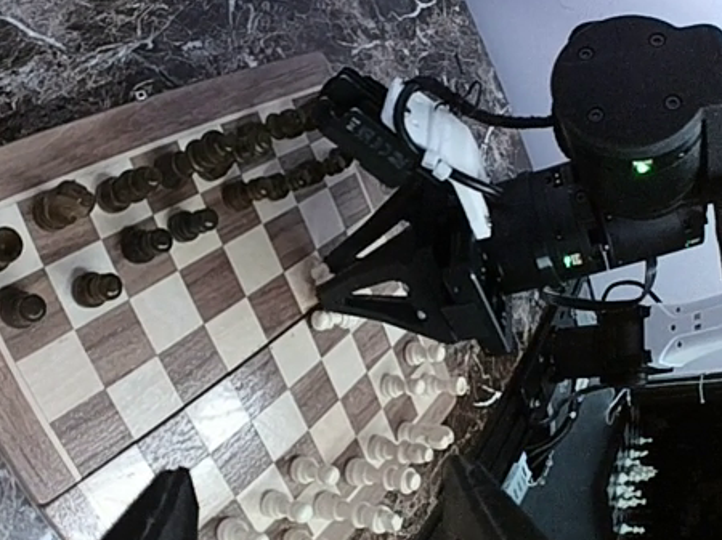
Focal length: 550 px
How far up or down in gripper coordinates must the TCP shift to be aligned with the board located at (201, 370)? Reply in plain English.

For the arm to point straight at the board located at (201, 370), its up/down shift in the end effector's frame is 94 mm down.

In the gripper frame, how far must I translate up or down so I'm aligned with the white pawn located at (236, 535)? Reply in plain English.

In the gripper's own frame, the white pawn located at (236, 535)'s up/down displacement from the approach line is 167 mm down.

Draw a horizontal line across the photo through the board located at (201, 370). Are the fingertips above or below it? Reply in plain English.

The fingertips appear below the board located at (201, 370) in the photo.

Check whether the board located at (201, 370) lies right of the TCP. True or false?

False

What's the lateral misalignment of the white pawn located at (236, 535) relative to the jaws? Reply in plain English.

The lateral shift required before the jaws line up with the white pawn located at (236, 535) is 39 mm left.

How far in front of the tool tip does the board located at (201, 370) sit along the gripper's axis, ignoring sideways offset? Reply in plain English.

Ignoring sideways offset, the board located at (201, 370) is ahead of the fingertips along the approach axis by 139 mm.

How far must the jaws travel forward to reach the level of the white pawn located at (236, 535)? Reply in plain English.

The along-axis distance from the fingertips to the white pawn located at (236, 535) works out to 90 mm.

